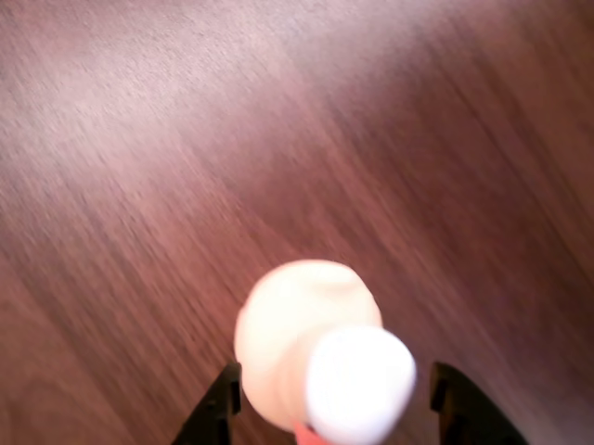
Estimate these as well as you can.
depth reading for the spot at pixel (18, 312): 8.3 inches
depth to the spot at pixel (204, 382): 8.6 inches
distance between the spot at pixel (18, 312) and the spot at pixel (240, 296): 5.7 inches
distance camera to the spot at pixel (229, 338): 8.6 inches
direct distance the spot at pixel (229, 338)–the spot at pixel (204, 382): 1.3 inches
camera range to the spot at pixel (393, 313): 9.0 inches
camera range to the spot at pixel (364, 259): 8.9 inches
